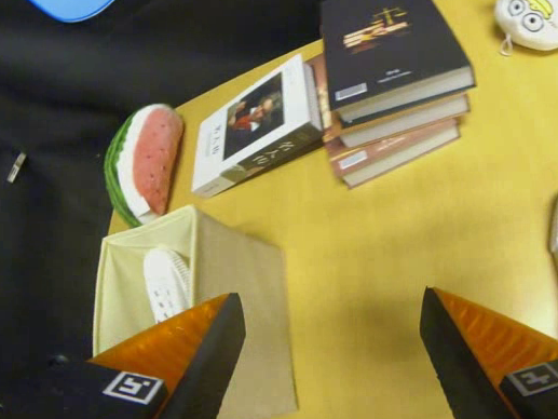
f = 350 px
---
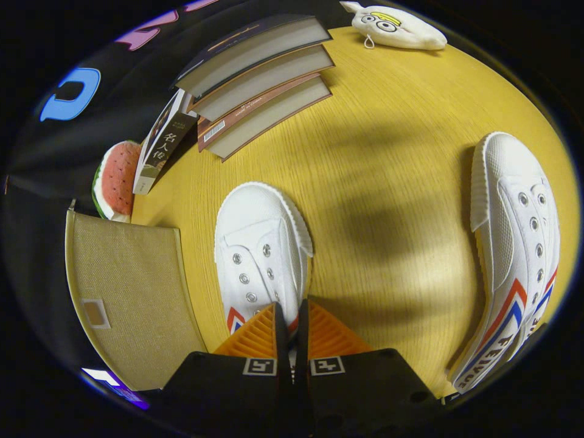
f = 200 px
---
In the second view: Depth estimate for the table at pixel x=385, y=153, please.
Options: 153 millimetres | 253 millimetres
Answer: 153 millimetres
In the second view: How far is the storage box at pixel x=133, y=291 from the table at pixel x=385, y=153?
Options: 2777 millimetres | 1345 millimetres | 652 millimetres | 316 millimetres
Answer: 316 millimetres
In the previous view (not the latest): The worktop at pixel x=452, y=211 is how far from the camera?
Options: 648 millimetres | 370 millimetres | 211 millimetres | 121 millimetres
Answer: 370 millimetres
